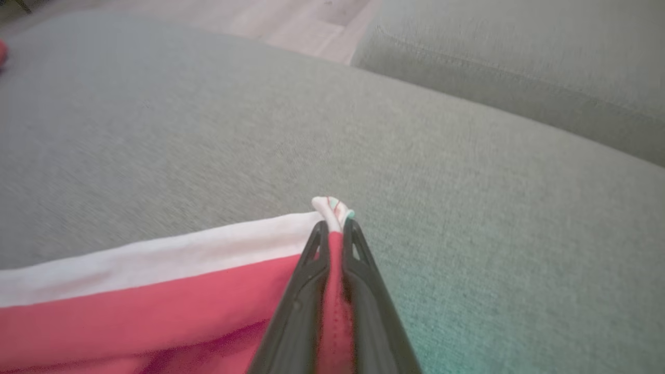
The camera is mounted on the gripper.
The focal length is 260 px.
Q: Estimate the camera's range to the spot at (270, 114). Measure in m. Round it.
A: Around 0.19m.
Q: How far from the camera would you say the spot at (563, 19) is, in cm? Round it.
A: Around 29cm.
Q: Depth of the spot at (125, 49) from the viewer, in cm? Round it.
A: Around 27cm.
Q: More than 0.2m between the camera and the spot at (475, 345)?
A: No.
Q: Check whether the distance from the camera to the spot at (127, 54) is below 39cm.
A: Yes.
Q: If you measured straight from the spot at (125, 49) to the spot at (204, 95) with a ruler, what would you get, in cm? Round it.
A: Around 15cm.
